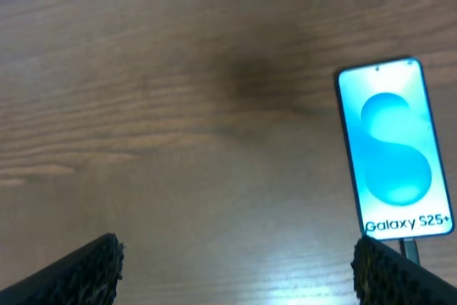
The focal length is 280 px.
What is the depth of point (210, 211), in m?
0.269
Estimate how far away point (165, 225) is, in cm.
27.4
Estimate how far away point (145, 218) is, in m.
0.278
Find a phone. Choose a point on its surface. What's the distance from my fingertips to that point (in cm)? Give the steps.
Where the fingertips would meet: at (237, 250), depth ≈ 9.5 cm
Phone: at (404, 210), depth ≈ 23.5 cm
Ahead = object depth - fingertip depth = 23.5 - 9.5 = 14.0 cm
Right of the fingertips ≈ 14.2 cm
Down from the fingertips ≈ 1.6 cm
Straight-line distance = sqrt(ahead^2 + right^2 + down^2) = sqrt(14.0^2 + 14.2^2 + 1.6^2) = 20.0 cm
